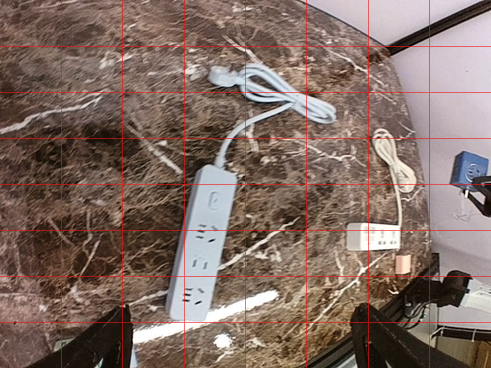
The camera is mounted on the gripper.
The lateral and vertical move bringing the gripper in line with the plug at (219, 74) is 2.9 cm left and 8.7 cm up.
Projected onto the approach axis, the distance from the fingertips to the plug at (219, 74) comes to 28.5 cm.
